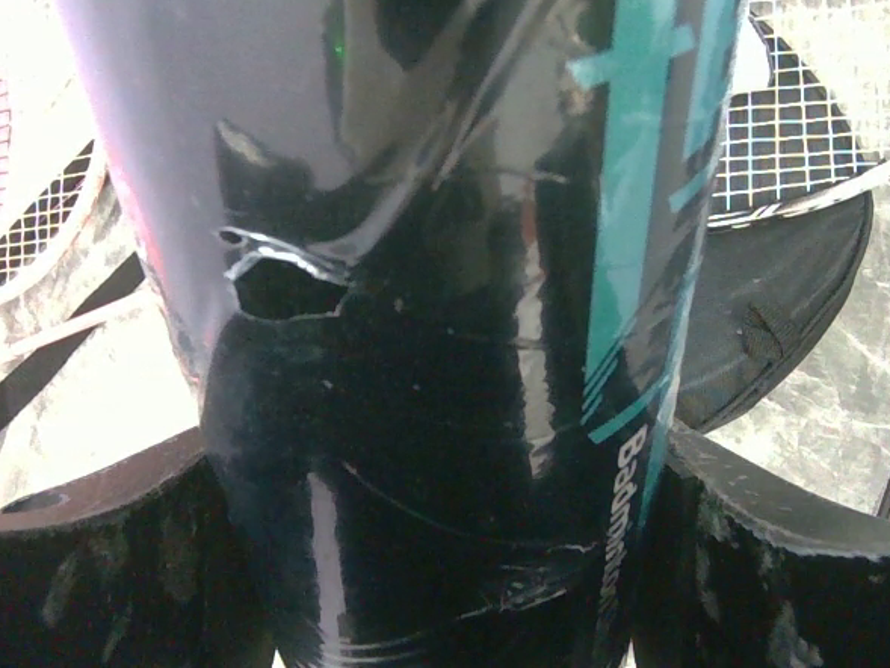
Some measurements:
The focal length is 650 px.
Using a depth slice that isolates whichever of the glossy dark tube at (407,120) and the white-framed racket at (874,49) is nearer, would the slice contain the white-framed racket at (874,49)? no
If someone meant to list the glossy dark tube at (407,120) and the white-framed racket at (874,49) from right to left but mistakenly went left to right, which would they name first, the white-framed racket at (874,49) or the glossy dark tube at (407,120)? the glossy dark tube
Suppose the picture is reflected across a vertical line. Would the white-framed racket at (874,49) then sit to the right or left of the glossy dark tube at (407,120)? left
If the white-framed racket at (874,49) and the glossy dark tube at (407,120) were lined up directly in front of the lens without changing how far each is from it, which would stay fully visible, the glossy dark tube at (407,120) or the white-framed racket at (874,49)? the glossy dark tube
